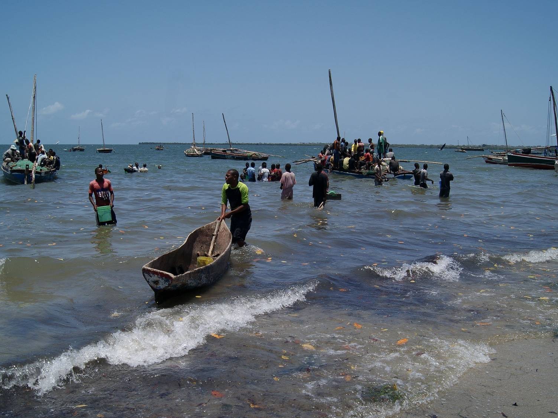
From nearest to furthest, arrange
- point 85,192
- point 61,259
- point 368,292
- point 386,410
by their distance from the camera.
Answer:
point 386,410, point 368,292, point 61,259, point 85,192

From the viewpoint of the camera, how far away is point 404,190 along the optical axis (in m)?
24.5

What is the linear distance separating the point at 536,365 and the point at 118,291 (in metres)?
5.77

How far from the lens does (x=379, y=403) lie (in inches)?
155

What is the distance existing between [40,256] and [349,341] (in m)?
6.79

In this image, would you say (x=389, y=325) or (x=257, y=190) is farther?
(x=257, y=190)

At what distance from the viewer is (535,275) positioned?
334 inches

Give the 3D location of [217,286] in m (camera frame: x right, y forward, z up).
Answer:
(-0.99, 7.46, -1.26)

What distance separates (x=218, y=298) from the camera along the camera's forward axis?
687cm

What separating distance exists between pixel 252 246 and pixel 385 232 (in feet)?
13.9

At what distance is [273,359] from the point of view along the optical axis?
4.78m

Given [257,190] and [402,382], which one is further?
[257,190]

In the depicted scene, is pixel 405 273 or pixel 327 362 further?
pixel 405 273

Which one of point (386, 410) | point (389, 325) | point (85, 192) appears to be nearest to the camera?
point (386, 410)

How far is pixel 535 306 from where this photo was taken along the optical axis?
262 inches

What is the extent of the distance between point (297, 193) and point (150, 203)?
25.8ft

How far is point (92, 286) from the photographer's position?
755 centimetres

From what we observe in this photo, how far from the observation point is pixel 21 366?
459 cm

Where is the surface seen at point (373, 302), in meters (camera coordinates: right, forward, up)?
(1.40, 6.86, -1.38)

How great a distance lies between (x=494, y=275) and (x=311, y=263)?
3385 mm

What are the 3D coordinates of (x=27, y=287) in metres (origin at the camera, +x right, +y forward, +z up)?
(-4.15, 7.55, -1.29)

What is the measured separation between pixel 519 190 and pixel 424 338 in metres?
24.5

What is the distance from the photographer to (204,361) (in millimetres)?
4728
